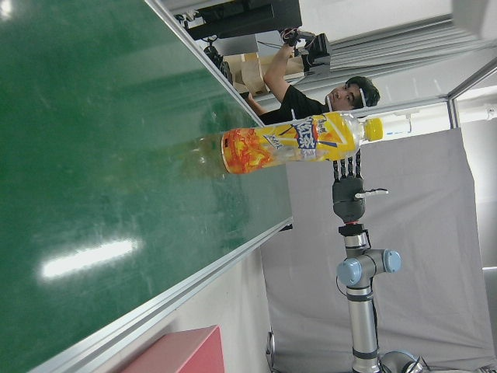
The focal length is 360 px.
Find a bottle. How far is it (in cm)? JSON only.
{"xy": [328, 136], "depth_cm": 50.4}
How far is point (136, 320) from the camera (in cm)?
23.9
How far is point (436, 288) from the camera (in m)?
1.49
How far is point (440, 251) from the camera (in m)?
1.48
